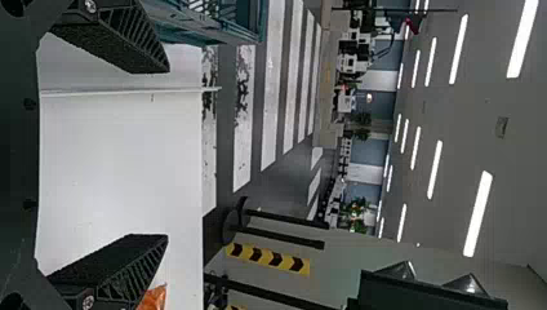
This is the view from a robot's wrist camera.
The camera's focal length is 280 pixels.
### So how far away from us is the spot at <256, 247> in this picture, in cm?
Around 259.5 centimetres.

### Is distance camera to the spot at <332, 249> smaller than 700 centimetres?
Yes.

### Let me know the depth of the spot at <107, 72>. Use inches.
Its depth is about 14.0 inches.

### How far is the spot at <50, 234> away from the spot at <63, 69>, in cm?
Best guess: 18.4 centimetres.

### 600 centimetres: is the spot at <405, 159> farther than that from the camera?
Yes.

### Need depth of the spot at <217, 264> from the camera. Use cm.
It's about 248.4 centimetres away.

